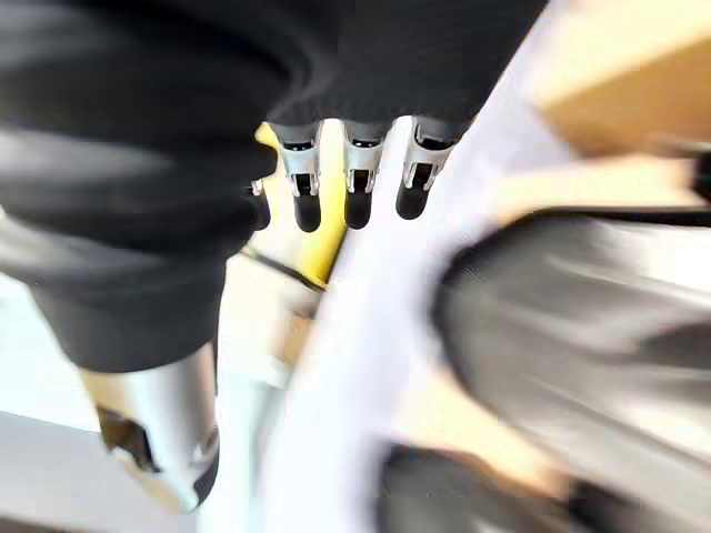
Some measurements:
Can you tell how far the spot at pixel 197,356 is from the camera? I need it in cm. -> 6.5 centimetres
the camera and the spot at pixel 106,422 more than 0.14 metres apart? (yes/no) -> no
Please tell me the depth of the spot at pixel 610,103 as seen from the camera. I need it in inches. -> 6.8 inches
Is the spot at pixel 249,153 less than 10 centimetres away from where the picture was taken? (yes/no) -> yes
